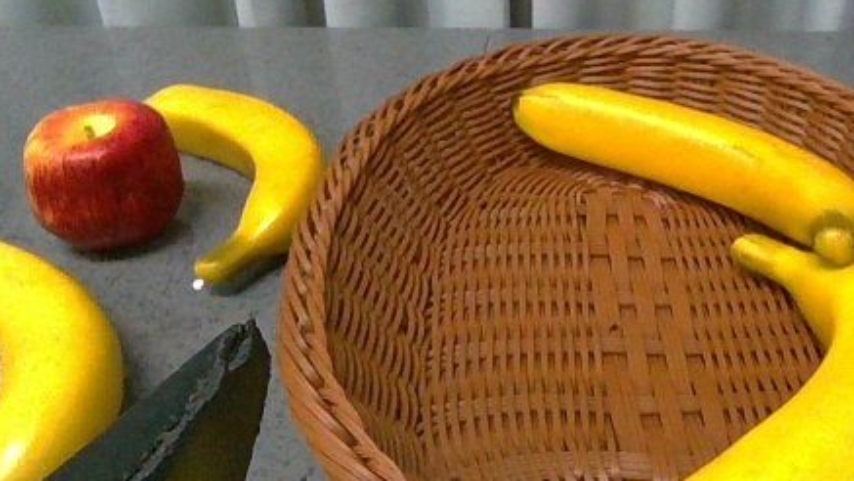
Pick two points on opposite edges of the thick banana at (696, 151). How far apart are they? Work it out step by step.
Actual size ≈ 3.9 cm
Endpoints: (681, 189), (712, 115)
Apparent size = sqrt((712 - 681)^2 + (189 - 115)^2) = 80 px
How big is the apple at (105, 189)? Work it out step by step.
Actual size ≈ 7.0 cm
Endpoints: (91, 103), (116, 248)
Apparent size = sqrt((116 - 91)^2 + (248 - 103)^2) = 147 px
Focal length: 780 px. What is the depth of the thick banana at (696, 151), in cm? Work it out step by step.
Depth = focal length * actual size / apparent size = 780 * 3.9 / 80 = 38.0 cm
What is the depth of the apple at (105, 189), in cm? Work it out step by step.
Depth = focal length * actual size / apparent size = 780 * 7.0 / 147 = 37.1 cm
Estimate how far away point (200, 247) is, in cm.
38.5
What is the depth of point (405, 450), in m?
0.254
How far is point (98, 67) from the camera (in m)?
0.589
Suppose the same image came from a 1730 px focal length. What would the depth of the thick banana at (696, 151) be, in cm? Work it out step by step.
Depth = focal length * actual size / apparent size = 1730 * 3.9 / 80 = 84.3 cm
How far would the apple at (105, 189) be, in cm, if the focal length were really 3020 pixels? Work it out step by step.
Depth = focal length * actual size / apparent size = 3020 * 7.0 / 147 = 143.8 cm
